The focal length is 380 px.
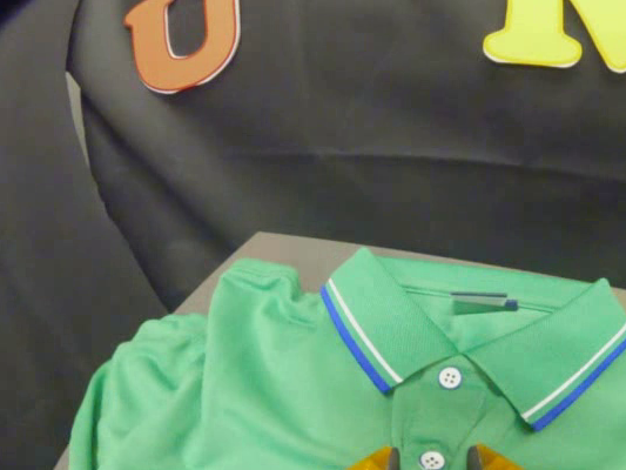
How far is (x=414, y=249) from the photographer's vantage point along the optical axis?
641 millimetres

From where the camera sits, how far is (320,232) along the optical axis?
0.700 m

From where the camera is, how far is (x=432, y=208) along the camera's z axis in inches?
22.72

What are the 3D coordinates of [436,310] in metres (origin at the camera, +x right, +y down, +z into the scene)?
(0.062, 0.044, 0.181)

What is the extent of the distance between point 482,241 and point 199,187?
0.552 m

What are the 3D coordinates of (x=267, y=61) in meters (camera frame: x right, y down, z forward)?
(-0.097, -0.311, 0.530)

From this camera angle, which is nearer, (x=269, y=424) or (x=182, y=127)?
(x=269, y=424)

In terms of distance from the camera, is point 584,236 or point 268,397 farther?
point 584,236

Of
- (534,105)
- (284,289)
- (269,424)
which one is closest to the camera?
(269,424)

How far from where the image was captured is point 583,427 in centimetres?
10.3

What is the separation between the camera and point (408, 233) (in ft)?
2.053

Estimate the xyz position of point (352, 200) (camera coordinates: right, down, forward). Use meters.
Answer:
(0.064, -0.066, 0.630)

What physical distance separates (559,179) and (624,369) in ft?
1.403

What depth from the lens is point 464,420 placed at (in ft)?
0.407

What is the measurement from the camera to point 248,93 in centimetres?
57.8

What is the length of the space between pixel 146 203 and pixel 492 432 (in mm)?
858

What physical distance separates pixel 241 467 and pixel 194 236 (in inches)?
29.45

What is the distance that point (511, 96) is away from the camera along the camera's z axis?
0.418 metres

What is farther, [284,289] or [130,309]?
[130,309]

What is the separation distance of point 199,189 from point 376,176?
0.372 meters

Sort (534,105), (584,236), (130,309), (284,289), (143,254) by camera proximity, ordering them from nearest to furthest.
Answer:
(284,289) < (534,105) < (584,236) < (130,309) < (143,254)

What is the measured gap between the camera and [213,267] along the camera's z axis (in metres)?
0.855
